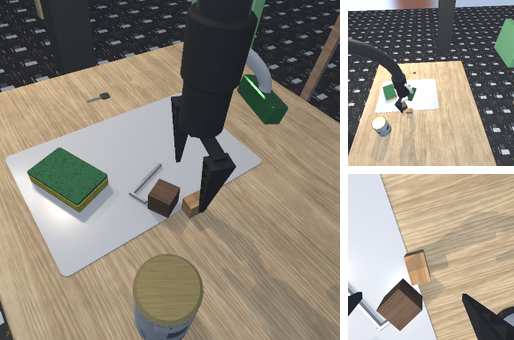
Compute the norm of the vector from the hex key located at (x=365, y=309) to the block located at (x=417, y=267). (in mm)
around 102 millimetres
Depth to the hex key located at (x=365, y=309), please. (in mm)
around 213 millimetres
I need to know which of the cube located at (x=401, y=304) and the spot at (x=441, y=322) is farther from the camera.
the spot at (x=441, y=322)
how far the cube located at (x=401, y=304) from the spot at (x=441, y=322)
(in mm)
around 84 millimetres
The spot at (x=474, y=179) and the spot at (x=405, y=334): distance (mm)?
around 239 millimetres
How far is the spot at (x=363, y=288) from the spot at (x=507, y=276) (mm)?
around 207 millimetres
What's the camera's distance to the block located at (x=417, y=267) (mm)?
around 182 millimetres
